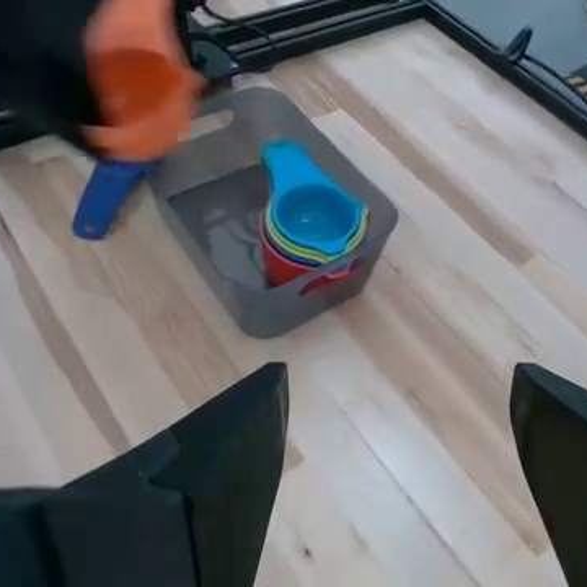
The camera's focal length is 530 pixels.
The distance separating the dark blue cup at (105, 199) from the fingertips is 42.7 cm.
